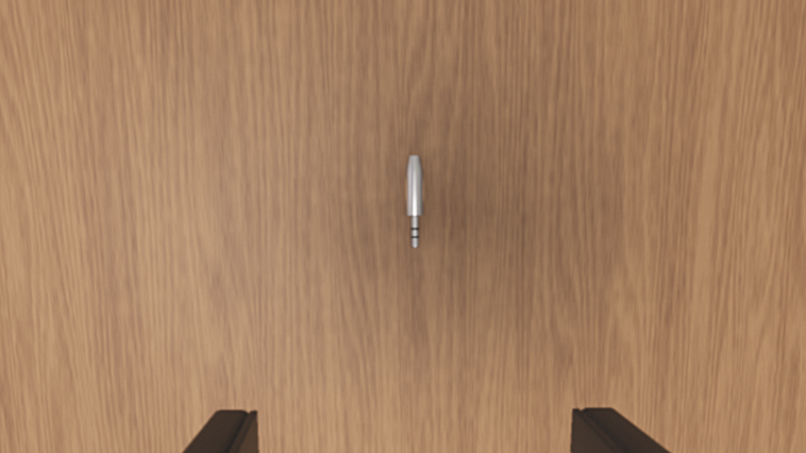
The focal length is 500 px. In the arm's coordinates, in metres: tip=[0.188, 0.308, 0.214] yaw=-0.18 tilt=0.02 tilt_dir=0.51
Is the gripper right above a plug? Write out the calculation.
Plug: pixel (414, 196)
Going straight down, the gripper lands at: (381, 302)
Offset right in the image ~ 0.014 m
Offset up in the image ~ 0.046 m
Image right, in the arm's axes = (cos(yaw), sin(yaw)) = (cos(-0.18), sin(-0.18)) = (0.984, -0.179)
Image up, in the arm's axes = (-sin(yaw), cos(yaw)) = (0.179, 0.984)
Move = offset right * image right + offset up * image up = 0.014 * (0.984, -0.179) + 0.046 * (0.179, 0.984) = (0.022, 0.043) m
New position = tip + move = (0.188, 0.308) + (0.022, 0.043) = (0.210, 0.351) m
Length of the move = sqrt(0.022**2 + 0.043**2) = 0.048 m
Lined up (within 0.02 m)? 0.048 >= 0.02, so no
